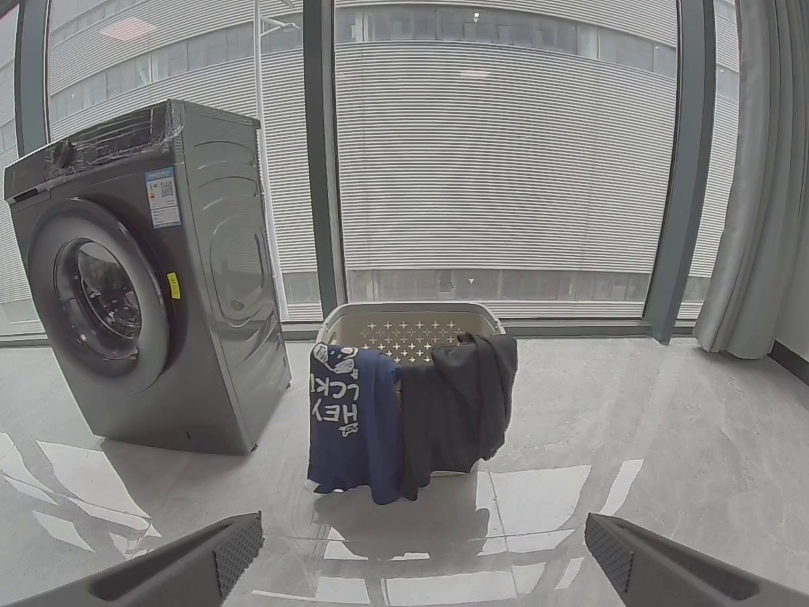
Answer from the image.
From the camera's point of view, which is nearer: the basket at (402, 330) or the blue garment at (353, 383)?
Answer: The blue garment
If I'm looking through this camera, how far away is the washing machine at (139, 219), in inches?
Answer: 21.9 in
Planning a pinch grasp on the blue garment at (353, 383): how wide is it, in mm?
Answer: 179 mm
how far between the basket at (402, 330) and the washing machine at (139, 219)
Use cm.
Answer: 64.7 cm
